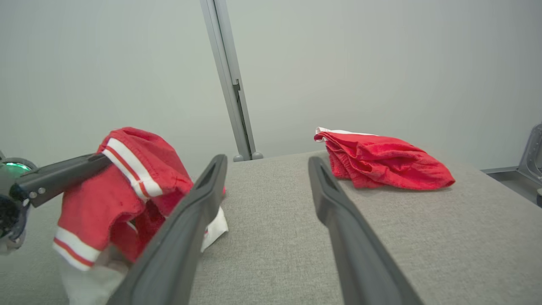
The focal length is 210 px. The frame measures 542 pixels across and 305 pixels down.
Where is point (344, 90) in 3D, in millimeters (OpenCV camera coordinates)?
(231, -182, 628)

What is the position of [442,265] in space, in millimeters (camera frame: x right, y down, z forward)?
(160, 107, 182)

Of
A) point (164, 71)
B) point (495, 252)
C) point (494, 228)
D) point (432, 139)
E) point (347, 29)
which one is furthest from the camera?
point (432, 139)

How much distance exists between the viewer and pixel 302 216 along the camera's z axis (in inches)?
10.36

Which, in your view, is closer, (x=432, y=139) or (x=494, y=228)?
(x=494, y=228)

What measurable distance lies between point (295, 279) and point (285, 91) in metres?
0.537

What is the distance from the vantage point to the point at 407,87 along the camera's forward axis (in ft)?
2.016

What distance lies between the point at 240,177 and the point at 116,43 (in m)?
0.576

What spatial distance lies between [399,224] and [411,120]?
1.847 feet

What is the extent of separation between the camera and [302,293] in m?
0.183

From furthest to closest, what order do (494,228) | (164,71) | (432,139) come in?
(432,139)
(164,71)
(494,228)

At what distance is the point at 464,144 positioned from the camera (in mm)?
686

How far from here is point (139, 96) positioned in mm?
654

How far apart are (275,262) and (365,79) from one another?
1.928 feet

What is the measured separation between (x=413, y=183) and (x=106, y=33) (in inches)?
32.45

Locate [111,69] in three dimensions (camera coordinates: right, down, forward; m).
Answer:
(-0.481, -0.248, 0.620)

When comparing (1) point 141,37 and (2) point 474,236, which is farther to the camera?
(1) point 141,37

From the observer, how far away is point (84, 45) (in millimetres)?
592

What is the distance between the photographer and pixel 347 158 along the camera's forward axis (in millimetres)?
297

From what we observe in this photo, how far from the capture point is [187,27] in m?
0.567

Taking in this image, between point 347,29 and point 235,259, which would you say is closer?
point 235,259

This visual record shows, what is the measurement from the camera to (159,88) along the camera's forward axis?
2.103 feet

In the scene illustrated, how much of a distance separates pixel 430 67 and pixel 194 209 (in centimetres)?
76.4
